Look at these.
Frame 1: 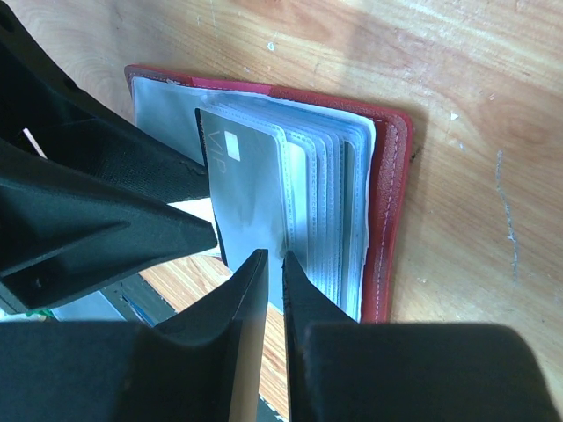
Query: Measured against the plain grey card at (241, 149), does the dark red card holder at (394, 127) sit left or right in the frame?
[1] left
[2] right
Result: 2
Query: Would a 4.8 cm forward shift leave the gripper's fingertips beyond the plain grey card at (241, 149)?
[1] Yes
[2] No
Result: 1
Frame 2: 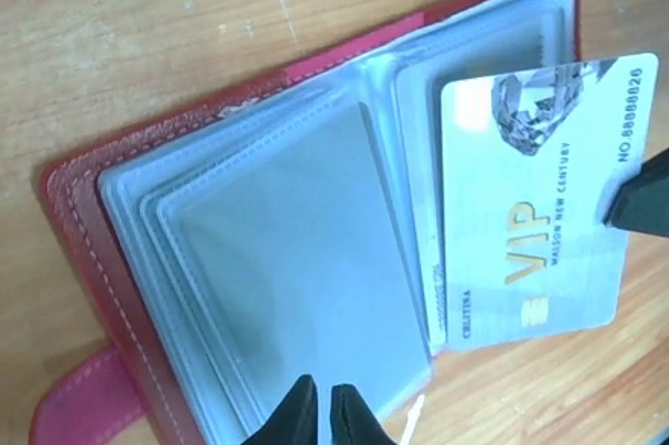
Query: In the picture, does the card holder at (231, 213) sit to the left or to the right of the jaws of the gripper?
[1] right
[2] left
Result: 2
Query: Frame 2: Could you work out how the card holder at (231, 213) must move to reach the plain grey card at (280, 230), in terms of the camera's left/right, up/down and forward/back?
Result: Right 1.0 cm, then down 0.3 cm, then forward 0.8 cm.
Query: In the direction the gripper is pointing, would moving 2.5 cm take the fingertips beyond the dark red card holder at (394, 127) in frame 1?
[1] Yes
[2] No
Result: 1
